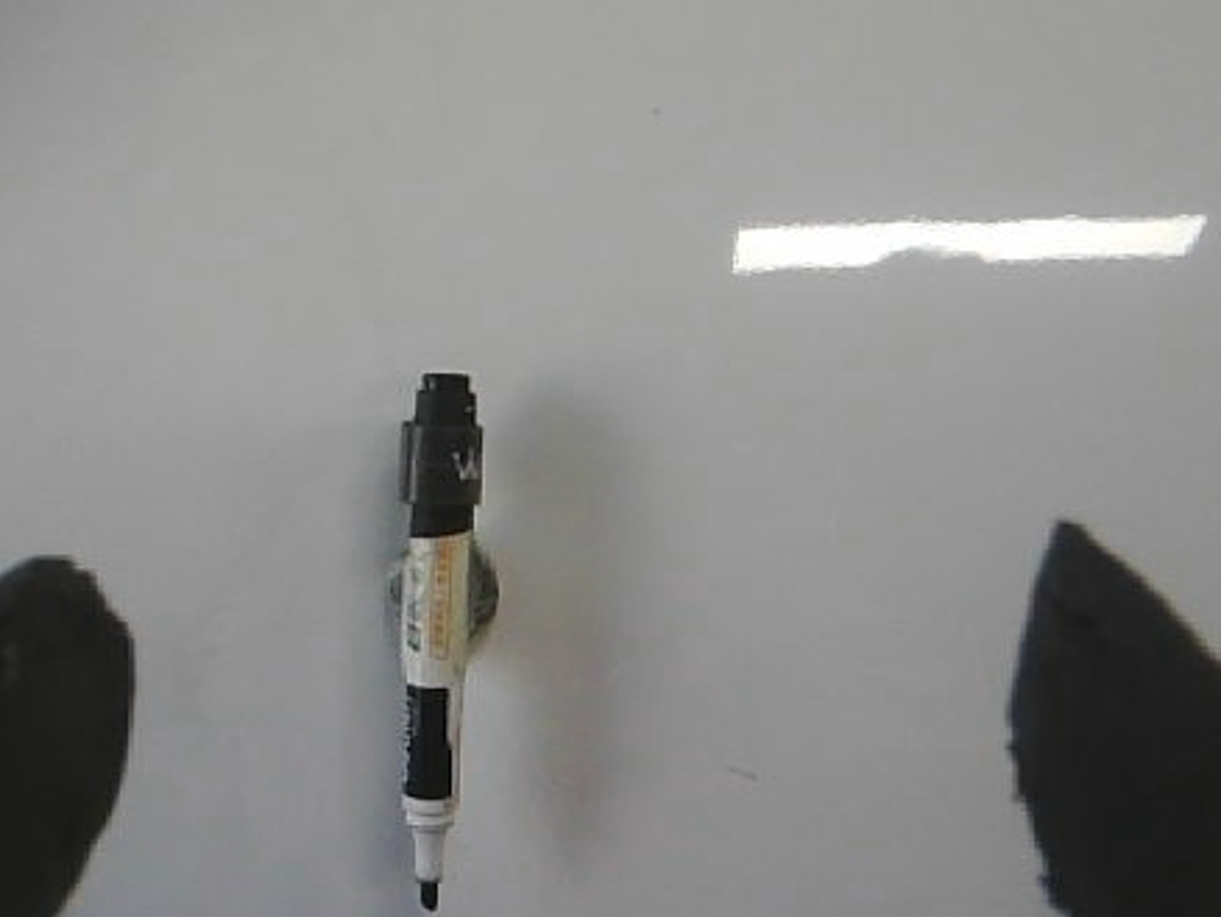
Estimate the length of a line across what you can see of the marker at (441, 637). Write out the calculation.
True size ≈ 13.2 cm
Opposite edges: (441, 374), (441, 879)
Apparent size = 879 - 374 = 505 px
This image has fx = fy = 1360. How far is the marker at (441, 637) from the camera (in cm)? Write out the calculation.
Distance from the camera = focal length × true size / apparent size = 1360 × 13.2 / 505 = 35.5 cm
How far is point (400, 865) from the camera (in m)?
0.38
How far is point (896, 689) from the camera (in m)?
0.37
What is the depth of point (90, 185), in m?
0.39
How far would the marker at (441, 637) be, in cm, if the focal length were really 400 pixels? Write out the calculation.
Distance from the camera = focal length × true size / apparent size = 400 × 13.2 / 505 = 10.5 cm
